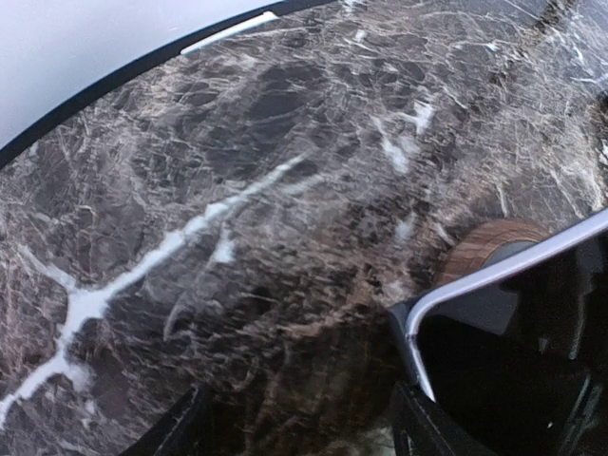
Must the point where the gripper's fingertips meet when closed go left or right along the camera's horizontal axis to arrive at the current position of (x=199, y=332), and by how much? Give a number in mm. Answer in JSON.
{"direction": "left", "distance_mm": 35}

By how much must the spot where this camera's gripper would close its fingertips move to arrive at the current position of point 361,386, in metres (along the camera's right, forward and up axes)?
(0.020, 0.010, 0.000)

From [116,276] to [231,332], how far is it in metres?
0.05

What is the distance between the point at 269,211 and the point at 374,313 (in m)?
0.05

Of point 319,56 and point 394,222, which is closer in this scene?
point 394,222

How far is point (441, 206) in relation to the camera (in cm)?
12.4

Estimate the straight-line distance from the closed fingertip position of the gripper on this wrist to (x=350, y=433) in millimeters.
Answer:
24

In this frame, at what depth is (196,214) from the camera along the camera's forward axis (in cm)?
11.5

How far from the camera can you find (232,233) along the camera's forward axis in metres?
0.11

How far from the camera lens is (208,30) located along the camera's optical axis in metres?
0.16

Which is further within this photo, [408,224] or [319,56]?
[319,56]

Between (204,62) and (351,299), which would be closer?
(351,299)

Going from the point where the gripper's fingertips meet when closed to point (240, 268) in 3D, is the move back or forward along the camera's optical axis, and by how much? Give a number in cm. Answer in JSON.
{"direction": "forward", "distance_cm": 1.8}

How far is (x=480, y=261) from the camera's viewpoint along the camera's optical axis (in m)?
0.11

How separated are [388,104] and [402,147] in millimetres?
23

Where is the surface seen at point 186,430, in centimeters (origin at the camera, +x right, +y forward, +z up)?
(-2.7, 6.7, -5.0)

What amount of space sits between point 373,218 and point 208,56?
106mm

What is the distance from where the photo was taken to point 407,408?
0.07m

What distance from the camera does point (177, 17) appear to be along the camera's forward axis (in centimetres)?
14.6

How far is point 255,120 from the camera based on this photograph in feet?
0.42

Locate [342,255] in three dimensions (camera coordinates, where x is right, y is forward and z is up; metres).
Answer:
(0.016, 0.115, -0.009)

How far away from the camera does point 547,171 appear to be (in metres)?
0.14

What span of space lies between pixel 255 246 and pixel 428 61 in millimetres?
131

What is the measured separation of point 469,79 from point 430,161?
66 millimetres

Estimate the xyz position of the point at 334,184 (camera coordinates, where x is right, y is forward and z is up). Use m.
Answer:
(0.015, 0.122, 0.017)
